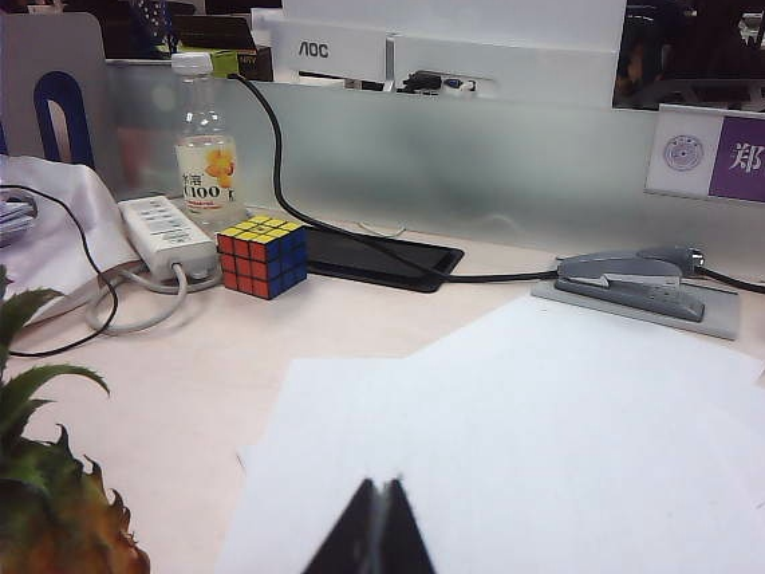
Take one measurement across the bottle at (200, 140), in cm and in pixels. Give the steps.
True span: about 5.7 cm
Edge pixels: (177, 144), (230, 135)
Apparent span = sqrt((230 - 177)^2 + (144 - 135)^2) = 54 px
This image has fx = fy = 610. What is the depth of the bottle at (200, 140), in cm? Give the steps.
Depth = focal length * true span / apparent span = 610 * 5.7 / 54 = 64.4 cm
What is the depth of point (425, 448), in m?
0.396
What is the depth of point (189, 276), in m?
0.594
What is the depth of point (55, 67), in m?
0.729
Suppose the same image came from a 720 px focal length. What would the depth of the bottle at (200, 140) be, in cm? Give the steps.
Depth = focal length * true span / apparent span = 720 * 5.7 / 54 = 76.0 cm
